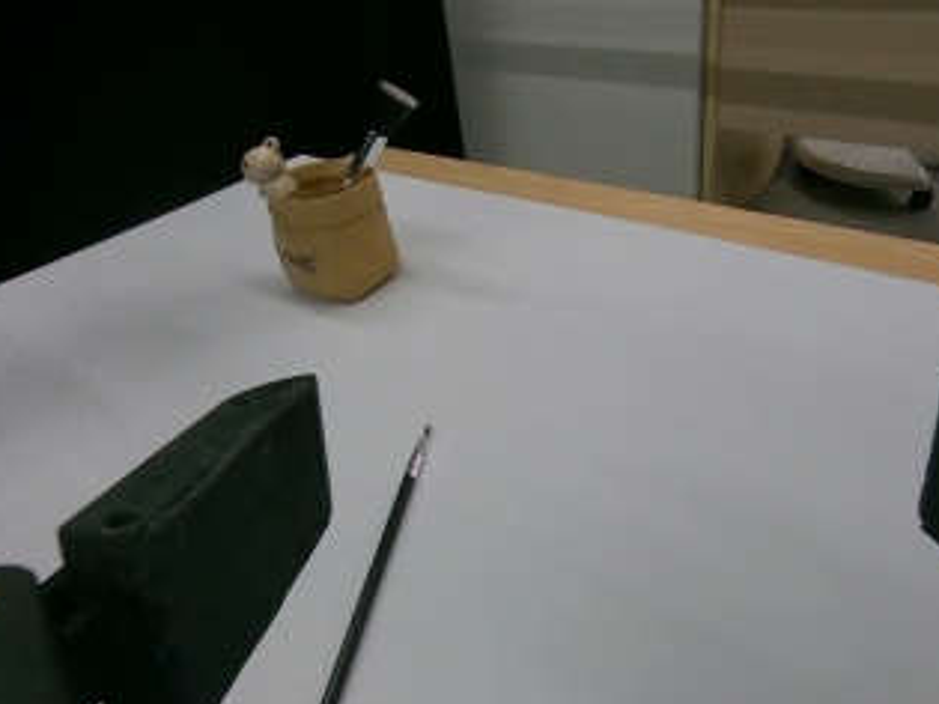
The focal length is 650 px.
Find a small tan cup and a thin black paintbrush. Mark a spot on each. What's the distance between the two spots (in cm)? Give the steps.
Small tan cup: at (332, 228), depth: about 41.7 cm
Thin black paintbrush: at (350, 648), depth: about 24.0 cm
Gap in the image plane: about 20.4 cm
Depth gap = 41.7 - 24.0 = 17.7 cm
Total distance = sqrt(gap in the image plane^2 + depth gap^2) = sqrt(20.4^2 + 17.7^2) = 27.0 cm
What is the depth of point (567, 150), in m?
1.747
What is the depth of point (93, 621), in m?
0.057
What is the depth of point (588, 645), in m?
0.237
